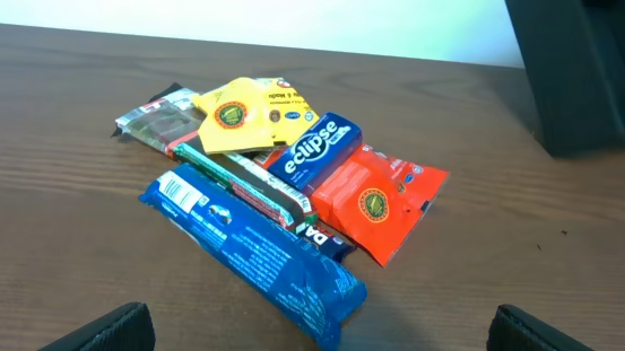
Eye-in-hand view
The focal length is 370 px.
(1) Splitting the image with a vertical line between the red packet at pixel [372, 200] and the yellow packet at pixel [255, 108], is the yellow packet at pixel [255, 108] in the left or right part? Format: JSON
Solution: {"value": "left"}
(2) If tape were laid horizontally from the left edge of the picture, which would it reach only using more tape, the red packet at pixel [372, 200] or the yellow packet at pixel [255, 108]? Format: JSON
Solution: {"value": "the red packet"}
